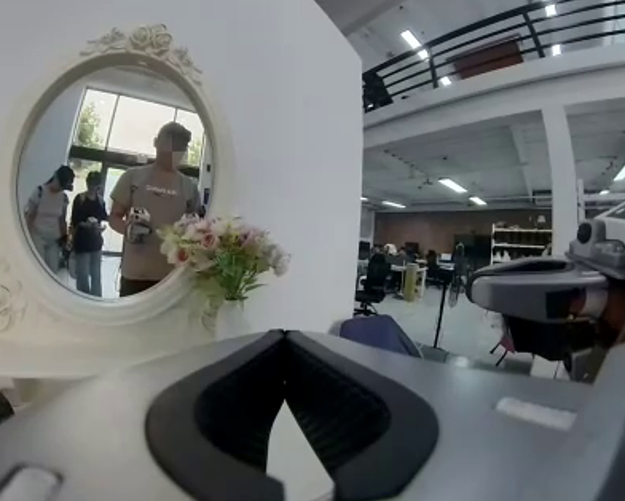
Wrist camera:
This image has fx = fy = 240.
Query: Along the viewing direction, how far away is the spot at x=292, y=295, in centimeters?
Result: 76 centimetres
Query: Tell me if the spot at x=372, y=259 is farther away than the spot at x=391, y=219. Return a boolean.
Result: false
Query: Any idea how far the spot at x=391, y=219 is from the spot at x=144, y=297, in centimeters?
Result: 551 centimetres
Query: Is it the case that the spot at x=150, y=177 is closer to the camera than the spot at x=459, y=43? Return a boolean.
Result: true
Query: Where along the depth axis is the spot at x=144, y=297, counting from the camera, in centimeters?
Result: 47 centimetres
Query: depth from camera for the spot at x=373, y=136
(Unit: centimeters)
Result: 284 centimetres
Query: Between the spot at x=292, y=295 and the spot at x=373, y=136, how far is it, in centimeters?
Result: 275 centimetres
